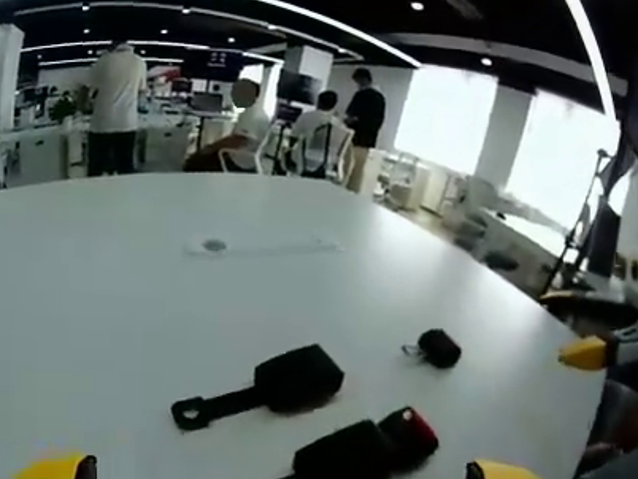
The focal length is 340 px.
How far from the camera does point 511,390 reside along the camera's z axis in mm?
356

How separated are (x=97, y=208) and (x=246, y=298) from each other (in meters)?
0.425

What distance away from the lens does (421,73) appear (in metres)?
4.742

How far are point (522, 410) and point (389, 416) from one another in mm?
215

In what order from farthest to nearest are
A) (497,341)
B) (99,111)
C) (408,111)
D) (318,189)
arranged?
(408,111) → (99,111) → (318,189) → (497,341)

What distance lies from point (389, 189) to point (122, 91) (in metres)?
3.149

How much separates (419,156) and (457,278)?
4582 millimetres

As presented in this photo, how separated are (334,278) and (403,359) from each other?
181 millimetres

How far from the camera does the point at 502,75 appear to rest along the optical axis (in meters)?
3.792

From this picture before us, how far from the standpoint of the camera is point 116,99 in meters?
1.893

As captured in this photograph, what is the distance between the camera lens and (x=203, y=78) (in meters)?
2.950

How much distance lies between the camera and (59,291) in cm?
32.1

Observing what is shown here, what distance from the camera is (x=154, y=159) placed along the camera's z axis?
2627 mm

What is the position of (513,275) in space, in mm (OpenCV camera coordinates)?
(1404, 190, 2127)

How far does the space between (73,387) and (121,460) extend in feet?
0.289

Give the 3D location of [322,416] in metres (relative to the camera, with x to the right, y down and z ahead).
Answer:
(0.007, 0.153, 0.264)

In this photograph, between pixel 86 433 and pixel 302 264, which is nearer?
pixel 86 433

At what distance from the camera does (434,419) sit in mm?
287

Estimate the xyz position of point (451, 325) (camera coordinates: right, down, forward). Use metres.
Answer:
(0.203, 0.122, 0.469)

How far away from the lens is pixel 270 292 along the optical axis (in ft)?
1.416

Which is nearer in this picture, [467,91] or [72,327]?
[72,327]

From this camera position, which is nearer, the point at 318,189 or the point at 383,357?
the point at 383,357

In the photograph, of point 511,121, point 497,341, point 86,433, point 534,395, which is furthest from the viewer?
point 511,121
